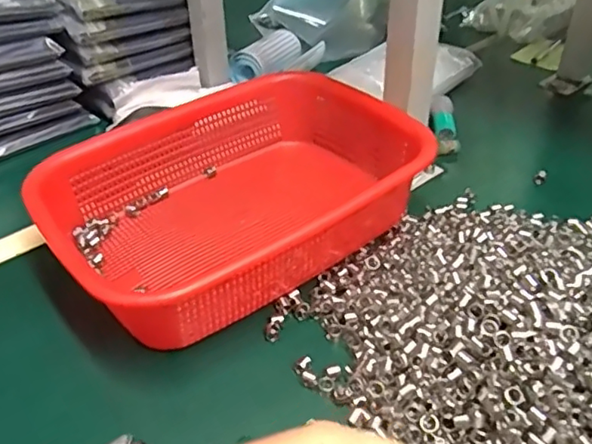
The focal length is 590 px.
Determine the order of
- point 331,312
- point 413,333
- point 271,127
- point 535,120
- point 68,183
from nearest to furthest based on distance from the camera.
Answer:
point 413,333 < point 331,312 < point 68,183 < point 271,127 < point 535,120

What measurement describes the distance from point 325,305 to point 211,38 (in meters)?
0.43

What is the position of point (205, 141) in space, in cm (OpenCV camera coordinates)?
(-8.5, -7.5, 54.7)

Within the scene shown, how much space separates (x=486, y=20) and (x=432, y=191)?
0.46 m

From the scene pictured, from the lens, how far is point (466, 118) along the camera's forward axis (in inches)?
26.22

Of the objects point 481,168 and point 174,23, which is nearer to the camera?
point 481,168

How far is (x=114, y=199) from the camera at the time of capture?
1.655ft

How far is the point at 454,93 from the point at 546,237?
304 millimetres

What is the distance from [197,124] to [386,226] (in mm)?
195

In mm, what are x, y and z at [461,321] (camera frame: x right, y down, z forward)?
(103, 62, 365)

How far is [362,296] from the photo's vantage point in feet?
1.36

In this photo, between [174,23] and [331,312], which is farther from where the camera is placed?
[174,23]

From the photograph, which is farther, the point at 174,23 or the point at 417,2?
the point at 174,23

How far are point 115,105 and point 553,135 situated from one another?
1.638 feet

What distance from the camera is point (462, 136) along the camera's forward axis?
0.63 m

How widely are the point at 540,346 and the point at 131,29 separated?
54.2 cm

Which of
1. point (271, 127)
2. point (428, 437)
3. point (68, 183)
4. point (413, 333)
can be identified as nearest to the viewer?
point (428, 437)

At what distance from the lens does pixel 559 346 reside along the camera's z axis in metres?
0.34

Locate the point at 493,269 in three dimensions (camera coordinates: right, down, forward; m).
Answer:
(0.133, 0.032, 0.397)

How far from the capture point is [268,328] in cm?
40.7

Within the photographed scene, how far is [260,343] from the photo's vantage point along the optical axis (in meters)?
0.40

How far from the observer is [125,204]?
1.678 ft

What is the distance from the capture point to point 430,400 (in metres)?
0.34
